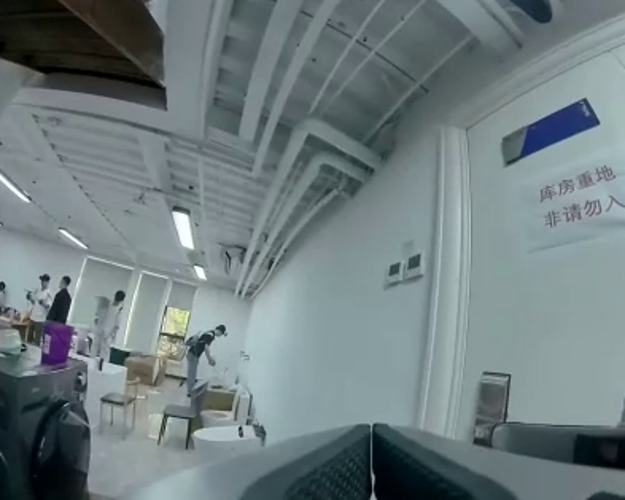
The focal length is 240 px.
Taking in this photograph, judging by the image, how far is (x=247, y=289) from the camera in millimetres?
4061

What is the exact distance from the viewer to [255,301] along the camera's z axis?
4.244 metres

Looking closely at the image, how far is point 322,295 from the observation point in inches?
61.73

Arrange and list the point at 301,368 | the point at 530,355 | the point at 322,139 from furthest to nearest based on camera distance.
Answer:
1. the point at 301,368
2. the point at 322,139
3. the point at 530,355

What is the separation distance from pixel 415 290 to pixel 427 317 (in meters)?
0.119

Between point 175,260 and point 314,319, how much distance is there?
3.374 metres

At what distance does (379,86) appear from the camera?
1.274 metres

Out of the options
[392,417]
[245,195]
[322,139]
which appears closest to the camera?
[392,417]

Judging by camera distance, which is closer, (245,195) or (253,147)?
(253,147)

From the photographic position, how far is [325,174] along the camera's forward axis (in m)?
1.636

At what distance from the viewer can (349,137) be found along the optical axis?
51.01 inches

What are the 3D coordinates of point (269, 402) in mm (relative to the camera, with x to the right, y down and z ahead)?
(-473, 1424, 2034)

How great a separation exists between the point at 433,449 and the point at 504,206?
690 millimetres

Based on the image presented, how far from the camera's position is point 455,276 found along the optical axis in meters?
0.589

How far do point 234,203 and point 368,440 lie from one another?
284.0 centimetres

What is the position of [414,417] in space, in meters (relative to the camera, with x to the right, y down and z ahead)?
(0.275, 0.468, 0.523)

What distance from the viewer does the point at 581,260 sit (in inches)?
11.68

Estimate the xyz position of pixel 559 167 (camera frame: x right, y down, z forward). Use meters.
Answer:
(0.562, -0.242, 0.399)

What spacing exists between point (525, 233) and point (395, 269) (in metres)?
0.493

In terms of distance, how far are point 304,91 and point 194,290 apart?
12.819 ft

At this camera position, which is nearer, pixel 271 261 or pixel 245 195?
pixel 245 195

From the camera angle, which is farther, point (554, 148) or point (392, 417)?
point (392, 417)

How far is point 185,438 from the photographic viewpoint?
2.179m
